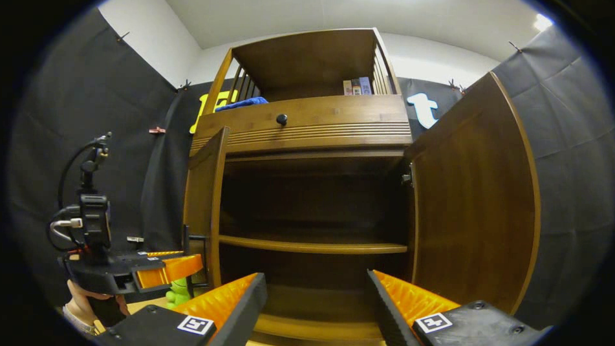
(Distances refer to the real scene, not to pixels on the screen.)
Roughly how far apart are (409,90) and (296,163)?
0.773m

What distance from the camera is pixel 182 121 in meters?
0.792

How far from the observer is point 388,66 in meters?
0.334

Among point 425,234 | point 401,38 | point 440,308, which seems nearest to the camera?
point 440,308

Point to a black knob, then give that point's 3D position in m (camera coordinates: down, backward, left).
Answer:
(282, 118), at (-0.090, -0.293, 0.037)

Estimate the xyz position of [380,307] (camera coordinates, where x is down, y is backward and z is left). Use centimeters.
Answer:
(8.6, -9.0, -4.1)

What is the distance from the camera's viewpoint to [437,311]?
0.063m

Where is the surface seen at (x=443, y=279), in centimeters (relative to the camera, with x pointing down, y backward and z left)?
(11.4, -14.2, -12.9)

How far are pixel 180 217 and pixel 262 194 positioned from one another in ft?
1.271

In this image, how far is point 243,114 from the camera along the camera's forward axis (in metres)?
0.324

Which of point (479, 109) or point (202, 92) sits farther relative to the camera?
point (202, 92)

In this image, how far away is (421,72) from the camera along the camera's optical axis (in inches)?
39.10

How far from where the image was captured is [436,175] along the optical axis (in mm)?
184

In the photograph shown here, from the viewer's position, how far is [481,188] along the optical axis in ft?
0.369

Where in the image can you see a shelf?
[312, 247]

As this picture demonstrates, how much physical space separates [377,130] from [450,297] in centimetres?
25.1

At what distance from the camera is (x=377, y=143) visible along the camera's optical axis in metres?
0.272

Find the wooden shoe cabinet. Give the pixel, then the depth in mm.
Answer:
[312,130], 293 mm

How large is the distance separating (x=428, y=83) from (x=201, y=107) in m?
1.066

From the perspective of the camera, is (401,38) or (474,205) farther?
(401,38)
